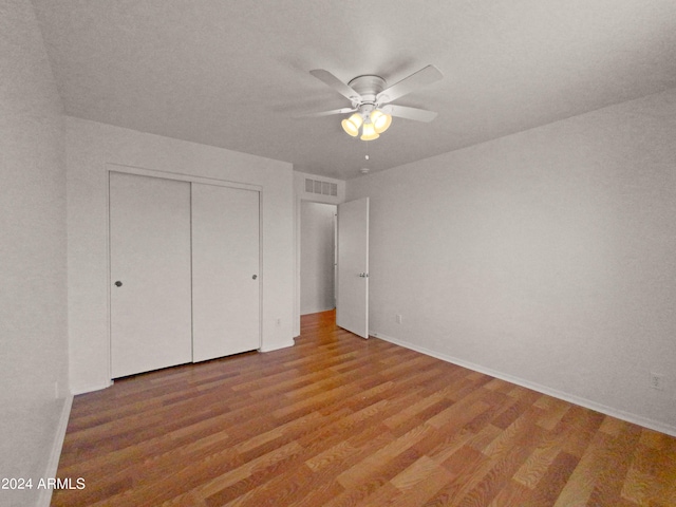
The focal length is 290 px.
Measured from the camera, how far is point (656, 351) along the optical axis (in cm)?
216

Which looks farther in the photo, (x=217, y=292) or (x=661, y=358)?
(x=217, y=292)

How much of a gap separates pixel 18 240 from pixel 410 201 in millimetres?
3592

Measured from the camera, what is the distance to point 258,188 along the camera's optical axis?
3666mm

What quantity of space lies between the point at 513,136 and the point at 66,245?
14.0 feet

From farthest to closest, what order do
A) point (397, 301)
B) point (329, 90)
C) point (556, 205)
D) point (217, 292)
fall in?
point (397, 301) → point (217, 292) → point (556, 205) → point (329, 90)

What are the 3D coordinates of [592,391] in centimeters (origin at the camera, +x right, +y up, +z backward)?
(214, -116, -244)

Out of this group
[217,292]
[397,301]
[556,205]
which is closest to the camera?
[556,205]

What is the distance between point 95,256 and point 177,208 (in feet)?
2.85

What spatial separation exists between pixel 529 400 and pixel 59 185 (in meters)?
4.27

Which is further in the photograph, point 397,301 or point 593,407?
point 397,301

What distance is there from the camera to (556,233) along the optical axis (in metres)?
2.62

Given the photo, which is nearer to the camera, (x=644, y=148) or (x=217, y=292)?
(x=644, y=148)

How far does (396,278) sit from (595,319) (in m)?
2.15

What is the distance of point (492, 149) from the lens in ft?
10.0

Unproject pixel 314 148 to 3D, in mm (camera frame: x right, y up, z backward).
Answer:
(-272, 1203, -3311)

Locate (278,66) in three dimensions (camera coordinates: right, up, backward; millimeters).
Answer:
(-376, 1181, -1821)

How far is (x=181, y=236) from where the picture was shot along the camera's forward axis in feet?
10.5

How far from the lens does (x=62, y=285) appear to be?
7.51 feet

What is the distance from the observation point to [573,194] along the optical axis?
99.4 inches

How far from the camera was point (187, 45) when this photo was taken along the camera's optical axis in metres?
1.65

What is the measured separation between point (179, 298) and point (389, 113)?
2.82 metres

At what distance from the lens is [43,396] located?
1.59 meters
